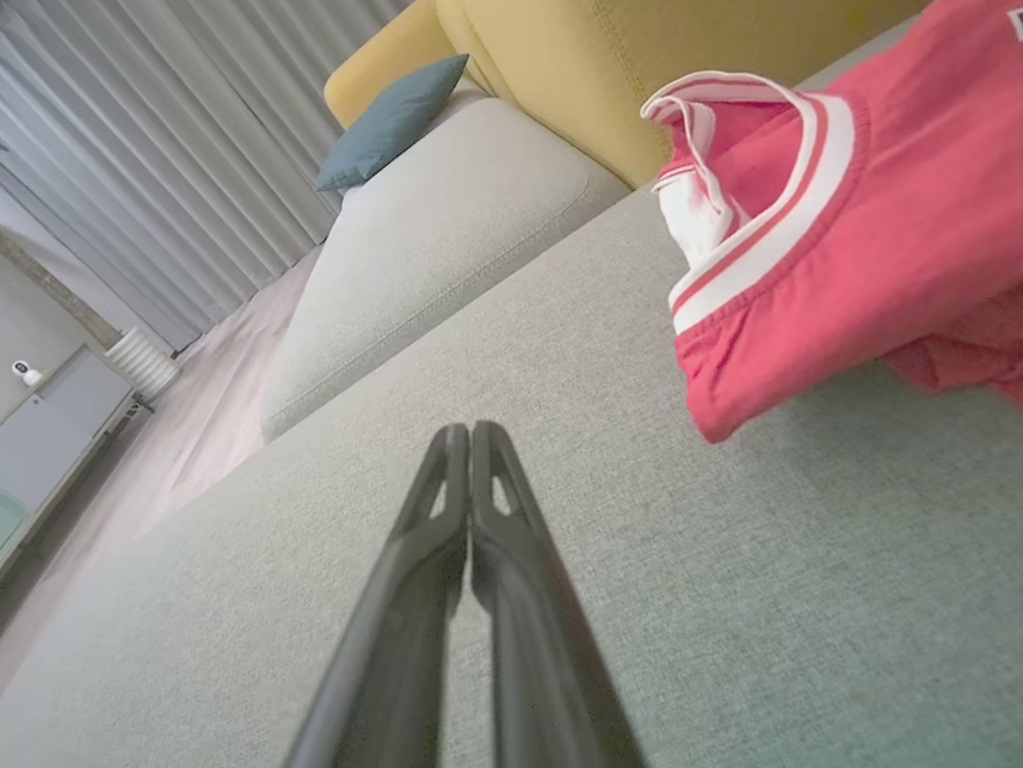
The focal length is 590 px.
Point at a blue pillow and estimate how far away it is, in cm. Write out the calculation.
Location: (386, 130)
Endpoints: (325, 190), (460, 55)
Size in the image = √((460 − 325)² + (190 − 55)²) = 191 px
Actual size ≈ 57.3 cm
Distance from the camera = focal length × actual size / size in the image = 590 × 57.3 / 191 = 177.0 cm
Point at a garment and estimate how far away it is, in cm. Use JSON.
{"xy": [954, 217], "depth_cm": 15.4}
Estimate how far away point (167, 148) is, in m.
3.50
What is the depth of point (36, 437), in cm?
247.2
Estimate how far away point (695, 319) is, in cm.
20.4
